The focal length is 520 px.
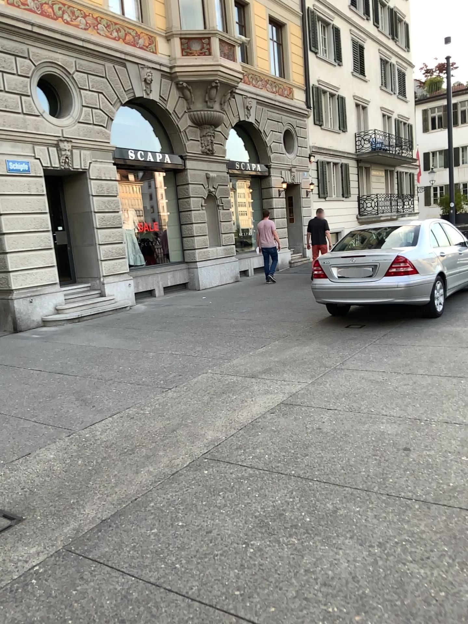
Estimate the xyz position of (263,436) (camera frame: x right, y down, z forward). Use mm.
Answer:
(204, 907, 3727)

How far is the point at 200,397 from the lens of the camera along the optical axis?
4.72 meters

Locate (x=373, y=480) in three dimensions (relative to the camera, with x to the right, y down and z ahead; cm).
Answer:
(78, 96, 293)

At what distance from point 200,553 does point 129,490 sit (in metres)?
0.86

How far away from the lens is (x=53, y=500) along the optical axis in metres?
3.11

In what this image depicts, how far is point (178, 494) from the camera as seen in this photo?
9.83 ft

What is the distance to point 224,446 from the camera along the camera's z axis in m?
3.63

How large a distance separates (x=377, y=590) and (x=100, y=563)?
125 cm

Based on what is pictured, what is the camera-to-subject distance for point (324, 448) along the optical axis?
3.42 metres

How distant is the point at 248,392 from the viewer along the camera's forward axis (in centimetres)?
474

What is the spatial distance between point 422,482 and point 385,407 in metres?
1.21

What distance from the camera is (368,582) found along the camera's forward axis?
6.89ft

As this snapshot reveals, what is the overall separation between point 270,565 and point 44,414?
114 inches

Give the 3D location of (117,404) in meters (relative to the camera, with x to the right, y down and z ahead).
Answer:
(-1.06, 0.85, 4.67)

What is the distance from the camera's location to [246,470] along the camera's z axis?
10.6ft

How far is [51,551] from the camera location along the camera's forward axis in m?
2.57
